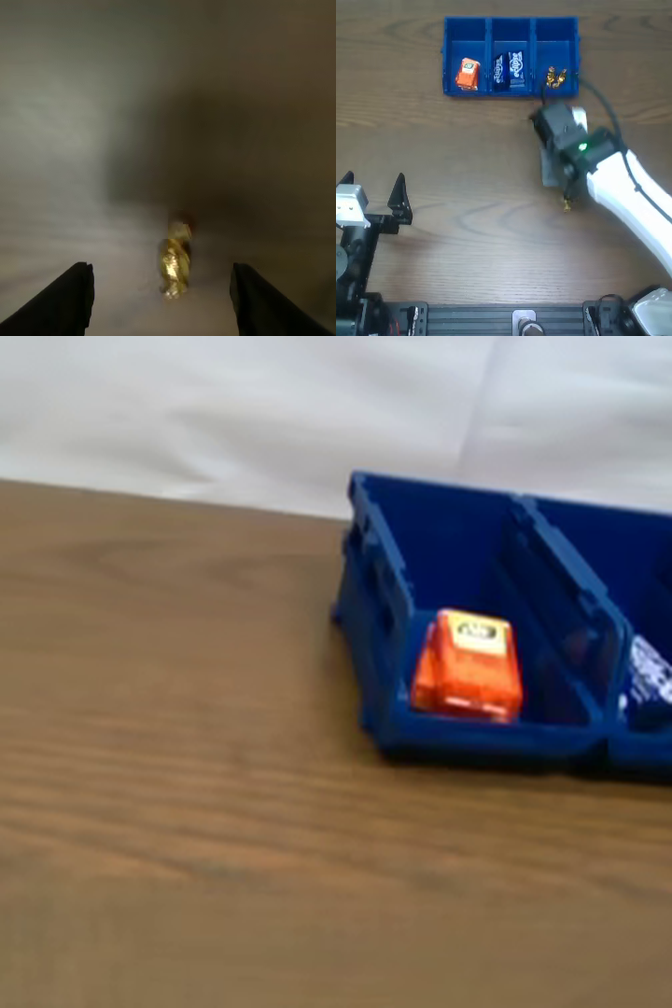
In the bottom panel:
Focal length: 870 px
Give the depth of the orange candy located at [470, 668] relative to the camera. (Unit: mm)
~398 millimeters
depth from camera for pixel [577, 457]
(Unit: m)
~0.603 meters
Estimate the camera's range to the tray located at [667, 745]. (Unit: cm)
~40.7 centimeters
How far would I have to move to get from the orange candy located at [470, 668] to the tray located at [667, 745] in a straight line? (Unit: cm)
~9.6 centimeters
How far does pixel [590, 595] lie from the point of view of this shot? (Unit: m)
~0.395 meters
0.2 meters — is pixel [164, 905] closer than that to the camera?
no
